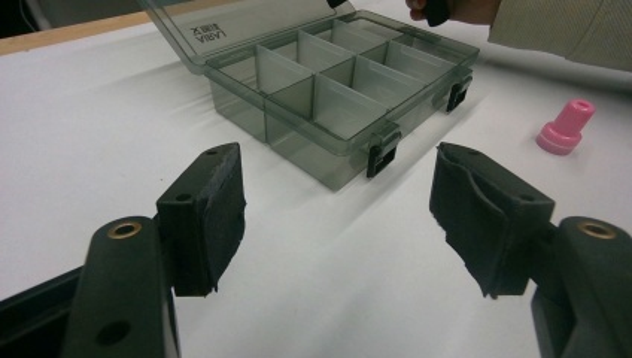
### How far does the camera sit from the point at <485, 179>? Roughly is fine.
3 inches or so.

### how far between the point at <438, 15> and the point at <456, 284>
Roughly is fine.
Estimated: 12 inches.

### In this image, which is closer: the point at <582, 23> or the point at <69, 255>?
I'd say the point at <69, 255>.

